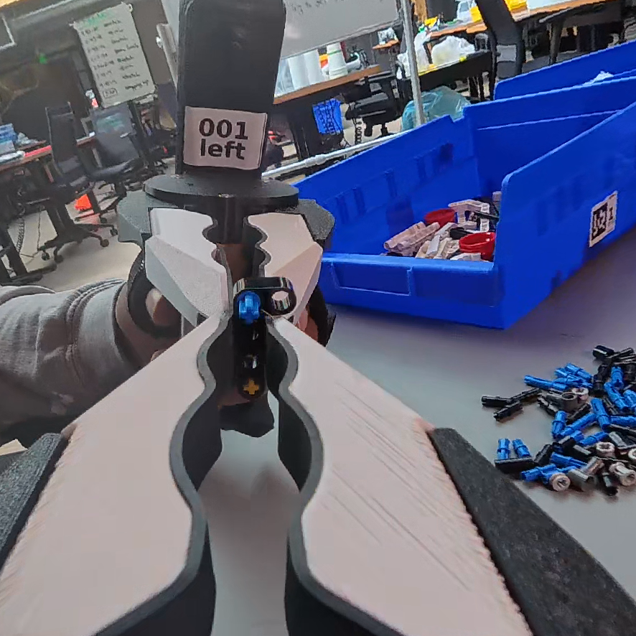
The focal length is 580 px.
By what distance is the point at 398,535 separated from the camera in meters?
0.076

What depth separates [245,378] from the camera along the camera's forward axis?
0.146 metres

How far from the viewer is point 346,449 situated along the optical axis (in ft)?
0.300

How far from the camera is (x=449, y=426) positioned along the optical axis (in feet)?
1.055

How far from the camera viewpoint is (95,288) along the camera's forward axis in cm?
37.3

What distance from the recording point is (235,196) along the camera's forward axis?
25.8cm

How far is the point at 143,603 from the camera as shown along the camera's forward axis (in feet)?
0.206

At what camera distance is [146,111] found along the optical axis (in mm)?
5027
